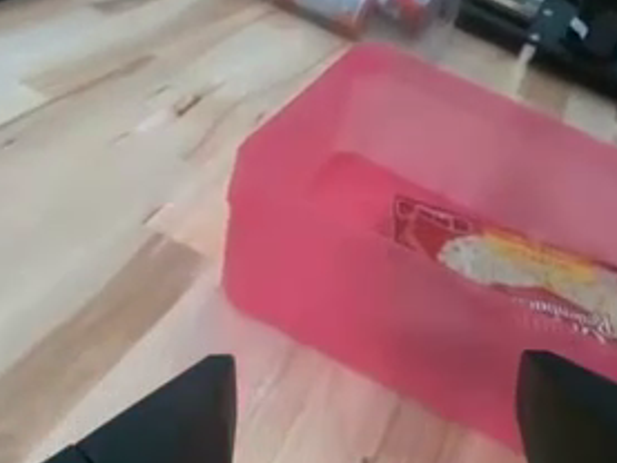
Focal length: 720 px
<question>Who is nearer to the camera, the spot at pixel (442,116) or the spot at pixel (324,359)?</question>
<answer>The spot at pixel (324,359).</answer>
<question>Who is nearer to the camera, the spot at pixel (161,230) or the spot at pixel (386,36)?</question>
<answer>The spot at pixel (161,230).</answer>
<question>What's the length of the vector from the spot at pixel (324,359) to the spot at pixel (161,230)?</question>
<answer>97 mm.</answer>
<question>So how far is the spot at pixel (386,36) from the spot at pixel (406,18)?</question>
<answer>22 mm.</answer>
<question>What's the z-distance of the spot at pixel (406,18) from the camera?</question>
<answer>596 mm.</answer>
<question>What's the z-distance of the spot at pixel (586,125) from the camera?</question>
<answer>599 mm.</answer>
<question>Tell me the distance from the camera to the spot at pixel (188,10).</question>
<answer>541 mm.</answer>
